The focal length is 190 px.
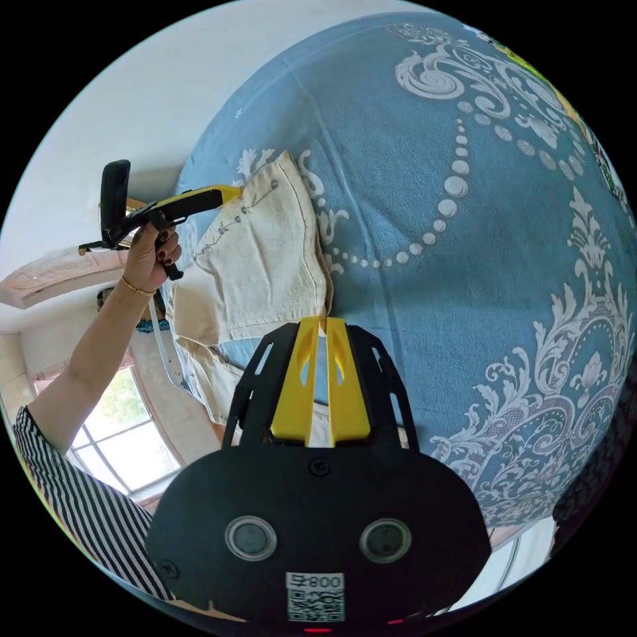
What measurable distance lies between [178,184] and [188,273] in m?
0.39

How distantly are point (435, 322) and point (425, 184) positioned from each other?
0.463 ft

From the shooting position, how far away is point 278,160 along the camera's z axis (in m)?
0.22

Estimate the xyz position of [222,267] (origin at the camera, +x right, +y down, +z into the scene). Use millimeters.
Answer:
(-223, -126, 378)

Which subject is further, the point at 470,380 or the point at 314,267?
the point at 314,267

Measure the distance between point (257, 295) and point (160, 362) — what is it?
3.31m

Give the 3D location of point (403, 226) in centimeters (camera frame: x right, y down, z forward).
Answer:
(8.3, -9.8, 16.6)

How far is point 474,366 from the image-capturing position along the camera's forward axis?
0.500 ft

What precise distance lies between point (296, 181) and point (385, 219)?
0.14 metres

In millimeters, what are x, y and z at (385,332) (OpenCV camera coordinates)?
(73, 10, 207)

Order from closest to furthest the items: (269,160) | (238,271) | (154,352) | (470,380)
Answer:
1. (470,380)
2. (269,160)
3. (238,271)
4. (154,352)

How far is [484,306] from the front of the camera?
0.14m

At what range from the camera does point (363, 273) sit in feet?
0.68

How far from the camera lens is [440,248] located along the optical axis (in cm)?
15.0

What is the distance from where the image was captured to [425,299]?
6.77 inches

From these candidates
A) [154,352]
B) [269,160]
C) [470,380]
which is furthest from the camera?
[154,352]

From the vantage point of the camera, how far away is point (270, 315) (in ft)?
1.03

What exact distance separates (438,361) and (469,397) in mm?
59

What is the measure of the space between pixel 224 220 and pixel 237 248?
86 mm

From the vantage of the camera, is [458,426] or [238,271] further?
[238,271]

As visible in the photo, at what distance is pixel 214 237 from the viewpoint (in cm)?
37.4

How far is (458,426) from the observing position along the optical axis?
172mm

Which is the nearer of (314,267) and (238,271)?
(314,267)
